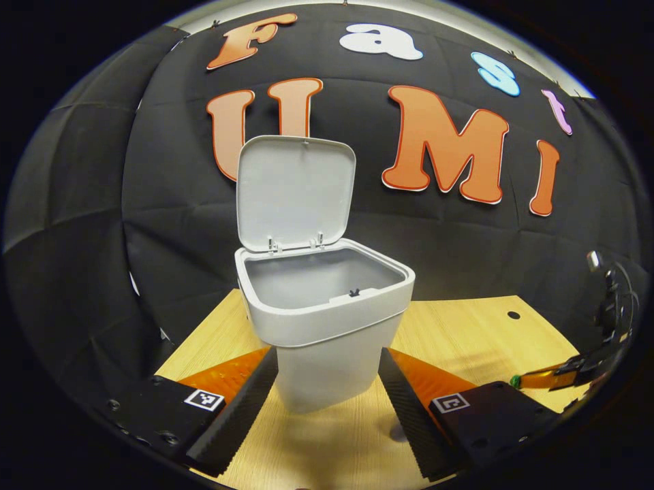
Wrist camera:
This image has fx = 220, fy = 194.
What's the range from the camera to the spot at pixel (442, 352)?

44.7cm

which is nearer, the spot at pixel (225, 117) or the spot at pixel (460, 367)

the spot at pixel (460, 367)

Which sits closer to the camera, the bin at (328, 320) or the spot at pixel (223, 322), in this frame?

the bin at (328, 320)

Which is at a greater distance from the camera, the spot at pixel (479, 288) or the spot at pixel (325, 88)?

the spot at pixel (479, 288)

